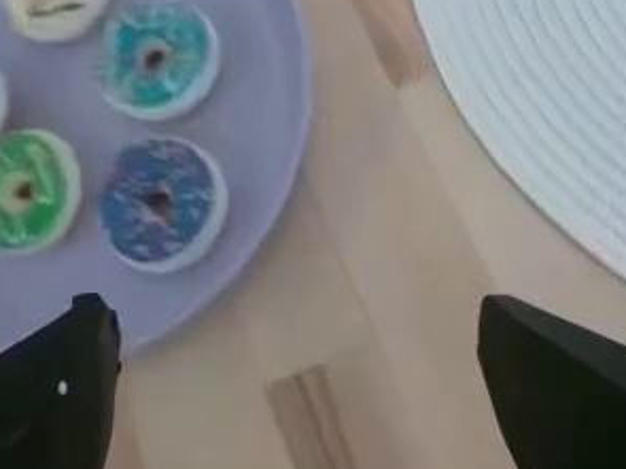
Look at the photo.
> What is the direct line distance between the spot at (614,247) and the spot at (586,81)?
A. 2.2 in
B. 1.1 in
A. 2.2 in
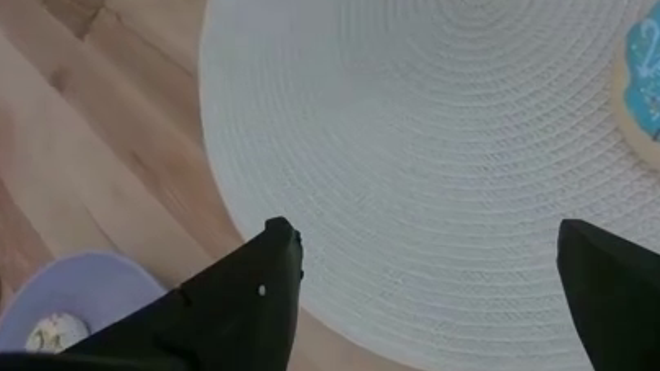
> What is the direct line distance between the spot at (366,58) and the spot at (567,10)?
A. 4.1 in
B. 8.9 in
A. 4.1 in
